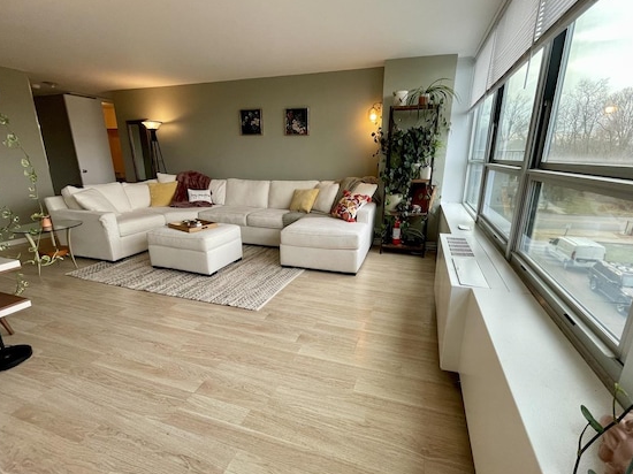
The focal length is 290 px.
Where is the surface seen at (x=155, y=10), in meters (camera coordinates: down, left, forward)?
(-1.85, 1.32, 2.41)

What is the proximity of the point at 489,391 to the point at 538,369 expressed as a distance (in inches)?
7.5

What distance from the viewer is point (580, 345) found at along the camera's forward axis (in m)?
0.96

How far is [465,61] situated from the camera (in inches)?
138

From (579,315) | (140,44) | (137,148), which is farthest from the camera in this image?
(137,148)

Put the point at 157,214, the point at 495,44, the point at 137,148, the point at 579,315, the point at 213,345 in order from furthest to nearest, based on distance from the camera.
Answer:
the point at 137,148 → the point at 157,214 → the point at 495,44 → the point at 213,345 → the point at 579,315

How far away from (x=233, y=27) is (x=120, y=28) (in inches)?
41.4

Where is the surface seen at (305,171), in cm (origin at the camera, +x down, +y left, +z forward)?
(-103, 17, 460)

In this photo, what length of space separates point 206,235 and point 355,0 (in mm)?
2403

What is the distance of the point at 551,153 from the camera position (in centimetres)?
145

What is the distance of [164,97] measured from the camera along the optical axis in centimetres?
514

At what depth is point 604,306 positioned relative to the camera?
3.20 feet

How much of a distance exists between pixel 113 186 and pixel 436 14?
170 inches

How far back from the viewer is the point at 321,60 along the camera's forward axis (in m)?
3.65

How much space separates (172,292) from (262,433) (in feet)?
5.72

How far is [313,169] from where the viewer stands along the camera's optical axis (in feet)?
14.9

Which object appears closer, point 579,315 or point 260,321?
point 579,315

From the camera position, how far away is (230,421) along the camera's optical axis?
1.34m

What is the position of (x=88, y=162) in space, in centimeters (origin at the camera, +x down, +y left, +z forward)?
(-143, 442, 563)

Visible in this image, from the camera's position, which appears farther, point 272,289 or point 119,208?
point 119,208

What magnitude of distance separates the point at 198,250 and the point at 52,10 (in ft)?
7.47

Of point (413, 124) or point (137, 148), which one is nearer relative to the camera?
point (413, 124)

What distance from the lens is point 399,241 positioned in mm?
3719
